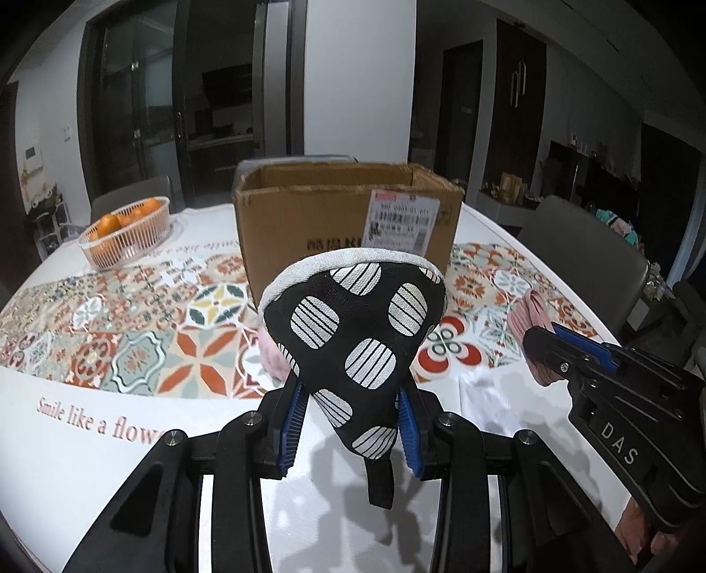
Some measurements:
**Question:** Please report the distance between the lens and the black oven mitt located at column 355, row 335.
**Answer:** 9.2cm

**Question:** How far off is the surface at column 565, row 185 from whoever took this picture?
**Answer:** 206.9cm

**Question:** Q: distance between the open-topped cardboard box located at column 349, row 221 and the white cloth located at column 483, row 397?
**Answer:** 21.7cm

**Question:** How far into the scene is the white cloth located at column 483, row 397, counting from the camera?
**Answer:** 23.0cm

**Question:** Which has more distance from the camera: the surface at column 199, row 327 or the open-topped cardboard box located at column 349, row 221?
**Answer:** the surface at column 199, row 327

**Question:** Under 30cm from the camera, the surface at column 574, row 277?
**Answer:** no

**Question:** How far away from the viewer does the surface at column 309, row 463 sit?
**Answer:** 18.3cm

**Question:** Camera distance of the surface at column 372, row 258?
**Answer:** 9.3cm

